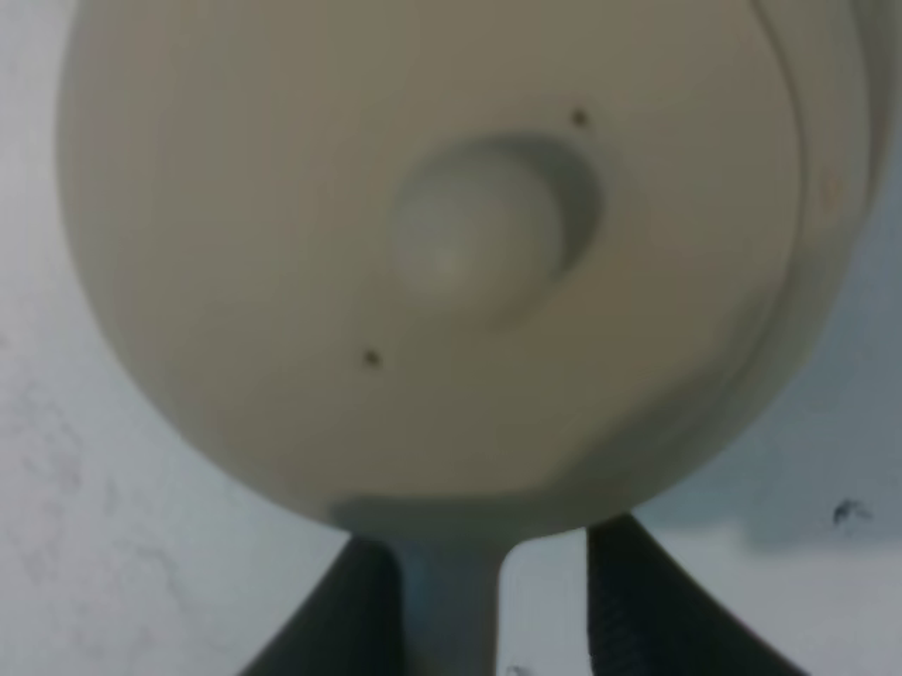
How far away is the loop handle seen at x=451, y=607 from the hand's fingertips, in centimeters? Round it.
2 centimeters from the fingertips.

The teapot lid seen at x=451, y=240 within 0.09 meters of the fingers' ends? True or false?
true

